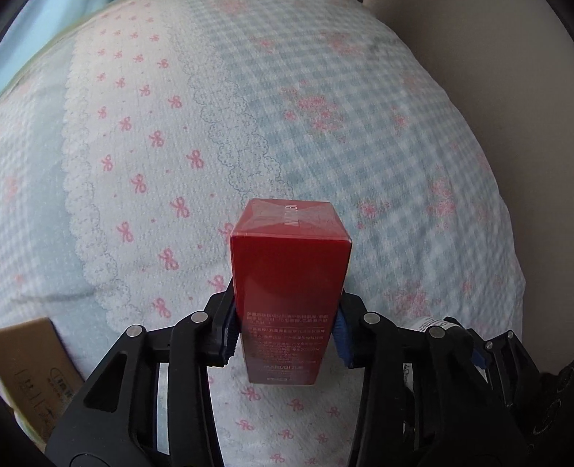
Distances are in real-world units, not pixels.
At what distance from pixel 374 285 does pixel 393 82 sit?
0.240m

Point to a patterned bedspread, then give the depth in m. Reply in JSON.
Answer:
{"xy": [323, 123], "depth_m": 0.181}

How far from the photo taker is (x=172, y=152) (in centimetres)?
15.5

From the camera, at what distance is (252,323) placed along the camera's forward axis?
3.53 inches

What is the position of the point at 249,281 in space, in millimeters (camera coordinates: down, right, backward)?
(18, -13, -80)

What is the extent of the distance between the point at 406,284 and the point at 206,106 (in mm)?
237

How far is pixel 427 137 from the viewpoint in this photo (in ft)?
0.669

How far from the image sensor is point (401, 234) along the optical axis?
18.1 cm

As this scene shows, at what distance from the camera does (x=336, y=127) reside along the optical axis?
18.2 cm

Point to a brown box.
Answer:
(27, 364)

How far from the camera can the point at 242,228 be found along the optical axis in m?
0.077

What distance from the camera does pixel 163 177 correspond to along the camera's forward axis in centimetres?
15.1

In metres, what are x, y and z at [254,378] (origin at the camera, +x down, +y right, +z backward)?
(0.085, -0.019, -0.110)

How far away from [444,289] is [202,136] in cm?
26.8

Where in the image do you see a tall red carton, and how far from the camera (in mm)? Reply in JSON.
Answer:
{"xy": [290, 284], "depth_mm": 80}

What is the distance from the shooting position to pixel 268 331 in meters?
0.092

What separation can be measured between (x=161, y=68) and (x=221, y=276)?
217 millimetres

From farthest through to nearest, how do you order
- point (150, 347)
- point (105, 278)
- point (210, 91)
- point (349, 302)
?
point (210, 91), point (105, 278), point (349, 302), point (150, 347)

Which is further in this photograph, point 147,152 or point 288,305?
point 147,152

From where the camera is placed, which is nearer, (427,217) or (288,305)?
(288,305)
